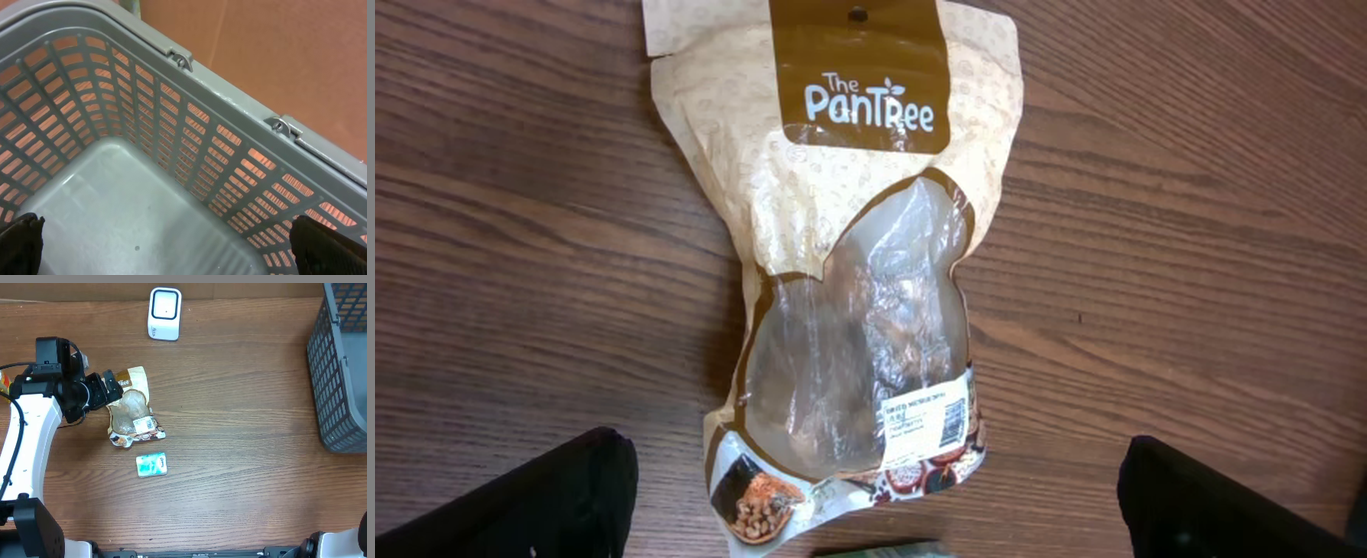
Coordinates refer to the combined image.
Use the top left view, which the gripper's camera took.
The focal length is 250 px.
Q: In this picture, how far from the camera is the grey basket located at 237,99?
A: 21.4cm
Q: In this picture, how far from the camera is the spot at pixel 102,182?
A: 43.4cm
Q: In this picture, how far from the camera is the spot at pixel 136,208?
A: 41.7cm
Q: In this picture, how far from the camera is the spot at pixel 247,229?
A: 36.5cm
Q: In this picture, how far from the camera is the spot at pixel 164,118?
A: 30.8cm
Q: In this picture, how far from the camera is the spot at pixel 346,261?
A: 7.1cm
